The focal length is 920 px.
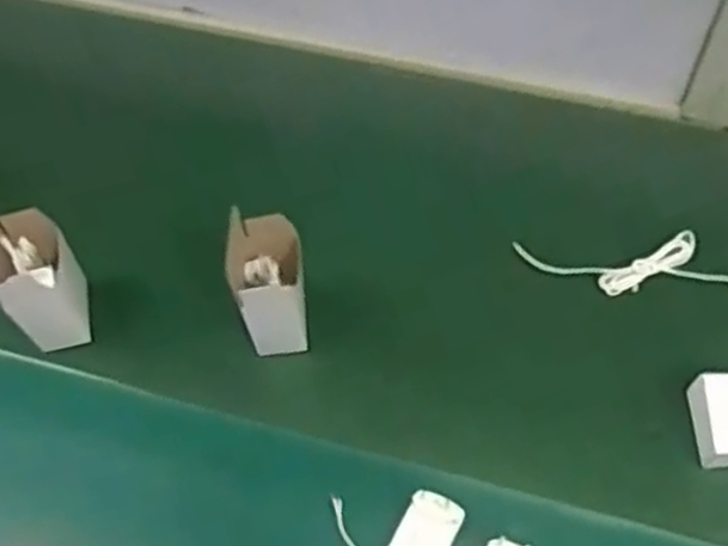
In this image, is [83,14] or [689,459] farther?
[83,14]

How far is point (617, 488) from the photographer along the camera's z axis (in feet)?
2.514

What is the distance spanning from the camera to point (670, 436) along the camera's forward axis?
29.62 inches

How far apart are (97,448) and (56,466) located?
0.136ft

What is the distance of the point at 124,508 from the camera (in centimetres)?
78.0

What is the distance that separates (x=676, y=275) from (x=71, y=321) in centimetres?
51.8

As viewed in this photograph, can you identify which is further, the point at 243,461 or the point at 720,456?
the point at 243,461

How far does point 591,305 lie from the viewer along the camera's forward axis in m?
0.797

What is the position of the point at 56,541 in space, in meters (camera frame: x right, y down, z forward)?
(-0.268, 0.235, 0.788)

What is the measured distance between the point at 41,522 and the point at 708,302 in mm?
605

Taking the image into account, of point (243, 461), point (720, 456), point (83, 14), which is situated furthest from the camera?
point (83, 14)

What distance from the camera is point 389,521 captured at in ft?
2.211

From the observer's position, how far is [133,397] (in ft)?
2.541

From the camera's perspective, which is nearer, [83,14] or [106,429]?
[106,429]

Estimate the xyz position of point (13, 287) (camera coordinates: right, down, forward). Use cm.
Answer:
(-27.3, 1.1, 71.1)

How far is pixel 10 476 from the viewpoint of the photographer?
0.790 m

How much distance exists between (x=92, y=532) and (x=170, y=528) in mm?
72

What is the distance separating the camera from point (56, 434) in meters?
0.784

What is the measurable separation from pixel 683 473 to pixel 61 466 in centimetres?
52.5

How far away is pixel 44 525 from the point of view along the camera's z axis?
0.789 metres

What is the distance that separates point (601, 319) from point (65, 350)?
1.539 ft

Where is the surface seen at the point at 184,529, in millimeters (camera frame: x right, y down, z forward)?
(-152, 219, 770)

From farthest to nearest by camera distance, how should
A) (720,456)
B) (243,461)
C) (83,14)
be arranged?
(83,14), (243,461), (720,456)
